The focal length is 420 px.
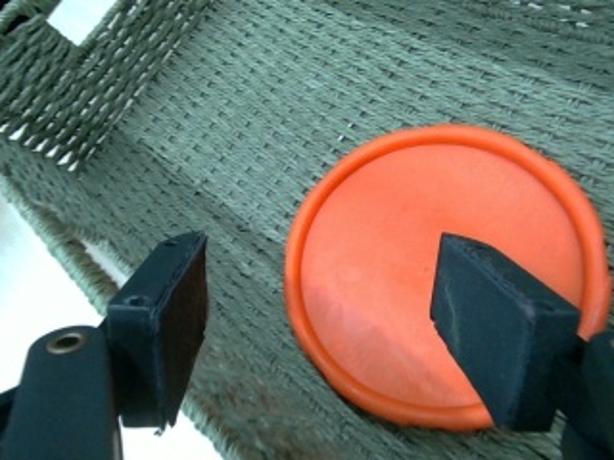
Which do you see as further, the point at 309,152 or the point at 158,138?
the point at 158,138

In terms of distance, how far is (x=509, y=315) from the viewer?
0.249 feet

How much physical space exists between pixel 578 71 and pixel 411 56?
0.305ft

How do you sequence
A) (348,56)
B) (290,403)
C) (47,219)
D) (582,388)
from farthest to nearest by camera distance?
1. (348,56)
2. (290,403)
3. (47,219)
4. (582,388)

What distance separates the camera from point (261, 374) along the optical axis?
223 mm

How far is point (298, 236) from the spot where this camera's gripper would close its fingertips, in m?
0.126

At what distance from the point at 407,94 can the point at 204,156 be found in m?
0.149

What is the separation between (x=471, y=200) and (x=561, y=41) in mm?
115

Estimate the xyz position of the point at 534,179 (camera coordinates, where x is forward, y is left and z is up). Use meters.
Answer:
(0.206, -0.108, 0.024)

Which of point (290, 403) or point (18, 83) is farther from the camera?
point (18, 83)

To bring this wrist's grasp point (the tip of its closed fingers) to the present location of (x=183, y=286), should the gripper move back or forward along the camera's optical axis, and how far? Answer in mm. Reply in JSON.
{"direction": "back", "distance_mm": 32}

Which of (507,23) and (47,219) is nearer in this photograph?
(47,219)

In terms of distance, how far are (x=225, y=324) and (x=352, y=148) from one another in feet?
0.446

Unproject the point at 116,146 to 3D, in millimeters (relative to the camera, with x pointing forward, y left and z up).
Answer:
(343, 162, 71)

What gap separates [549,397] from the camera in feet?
0.240

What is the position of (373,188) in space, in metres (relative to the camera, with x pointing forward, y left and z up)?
(0.234, -0.036, 0.023)

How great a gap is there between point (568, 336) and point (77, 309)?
1.071 feet

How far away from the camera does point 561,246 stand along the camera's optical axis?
0.194 metres

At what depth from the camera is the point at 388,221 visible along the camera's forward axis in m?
0.226

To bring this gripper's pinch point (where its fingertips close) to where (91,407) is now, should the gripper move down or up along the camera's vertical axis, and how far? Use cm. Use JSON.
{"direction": "down", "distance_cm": 1.7}

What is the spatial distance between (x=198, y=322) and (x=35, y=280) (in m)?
0.320

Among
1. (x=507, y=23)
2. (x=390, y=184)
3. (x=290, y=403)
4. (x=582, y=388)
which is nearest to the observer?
(x=582, y=388)

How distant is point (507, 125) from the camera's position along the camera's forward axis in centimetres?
24.0

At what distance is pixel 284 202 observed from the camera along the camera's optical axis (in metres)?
0.272

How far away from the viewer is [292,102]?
11.70 inches

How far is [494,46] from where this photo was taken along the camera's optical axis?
0.257 m

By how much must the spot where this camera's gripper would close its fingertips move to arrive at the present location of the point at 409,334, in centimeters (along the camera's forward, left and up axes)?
(9.3, -4.8, -4.4)
